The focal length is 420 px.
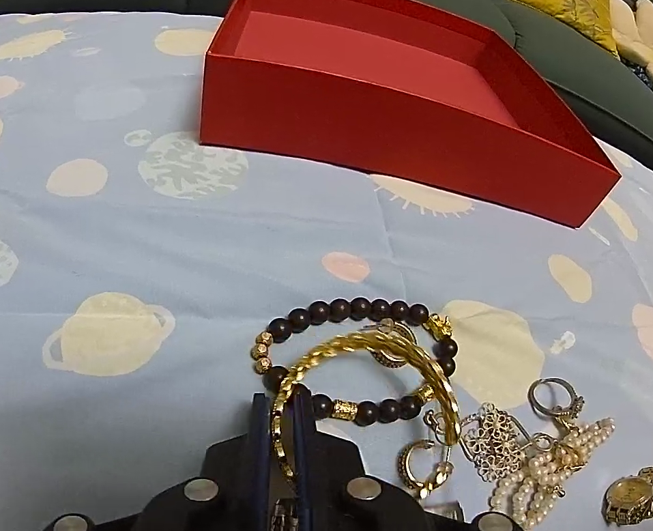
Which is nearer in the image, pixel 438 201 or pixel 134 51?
pixel 438 201

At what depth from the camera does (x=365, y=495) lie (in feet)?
0.243

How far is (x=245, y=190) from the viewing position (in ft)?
0.605

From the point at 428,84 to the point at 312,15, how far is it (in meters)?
0.133

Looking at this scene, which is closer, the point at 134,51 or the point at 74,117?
the point at 74,117

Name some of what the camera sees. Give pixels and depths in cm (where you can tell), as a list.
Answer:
- gold chain bracelet (372,370)
- blue planet-print tablecloth (10,254): 13.2 cm
- red box (392,118): 18.9 cm

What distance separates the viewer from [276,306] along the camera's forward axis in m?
0.150

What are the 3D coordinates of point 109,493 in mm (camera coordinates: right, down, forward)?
(-60, 63, 94)

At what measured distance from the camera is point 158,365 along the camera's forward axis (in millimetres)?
124

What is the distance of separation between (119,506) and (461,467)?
11.1 centimetres

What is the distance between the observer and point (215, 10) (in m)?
0.731

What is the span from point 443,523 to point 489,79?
0.401 meters

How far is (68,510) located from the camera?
87 mm

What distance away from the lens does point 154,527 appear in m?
0.060

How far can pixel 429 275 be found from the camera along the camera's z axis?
0.180 meters

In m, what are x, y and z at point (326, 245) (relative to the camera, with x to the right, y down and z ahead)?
(0.000, -0.008, 0.175)

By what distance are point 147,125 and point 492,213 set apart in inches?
7.60

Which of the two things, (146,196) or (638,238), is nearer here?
(146,196)
